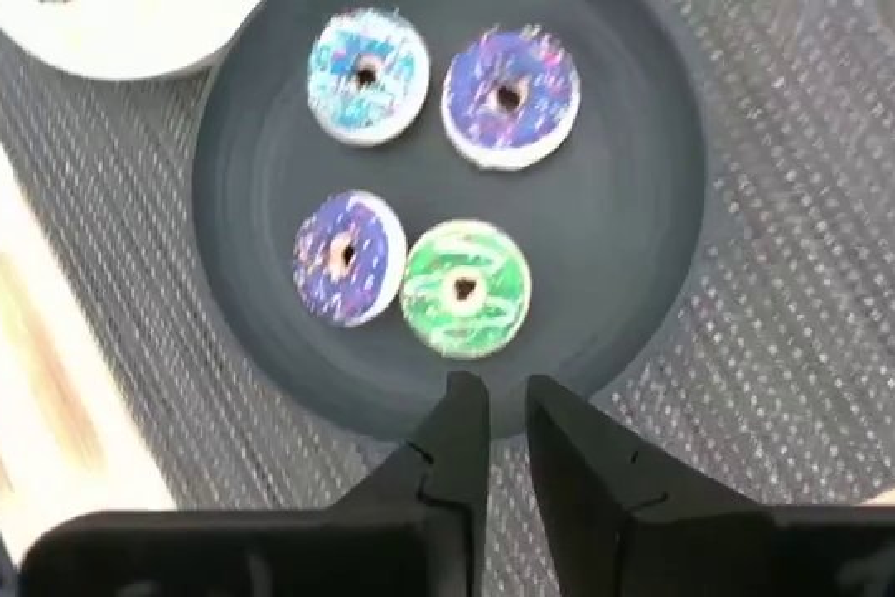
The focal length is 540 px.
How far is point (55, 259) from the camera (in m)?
0.26
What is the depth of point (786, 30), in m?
0.20
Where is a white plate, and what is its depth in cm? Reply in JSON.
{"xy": [111, 40], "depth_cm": 23.4}
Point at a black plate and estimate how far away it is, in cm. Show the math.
Location: (597, 213)
Edge pixels: (194, 219), (701, 219)
Size in the image = 701 - 194 = 507 px
Physical size ≈ 19.1 cm
Distance from the camera = focal length * physical size / size in the image = 540 * 19.1 / 507 = 20.3 cm
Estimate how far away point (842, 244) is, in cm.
19.3
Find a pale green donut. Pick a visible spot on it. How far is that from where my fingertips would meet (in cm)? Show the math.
Where the fingertips would meet: pixel (507, 394), depth ≈ 10.9 cm
Pale green donut: pixel (464, 324), depth ≈ 19.6 cm
Forward = object depth - fingertip depth = 19.6 - 10.9 = 8.7 cm
Right of the fingertips ≈ -0.7 cm
Down from the fingertips ≈ -1.1 cm
Straight-line distance = sqrt(forward^2 + right^2 + down^2) = sqrt(8.7^2 + (-0.7)^2 + (-1.1)^2) = 8.8 cm
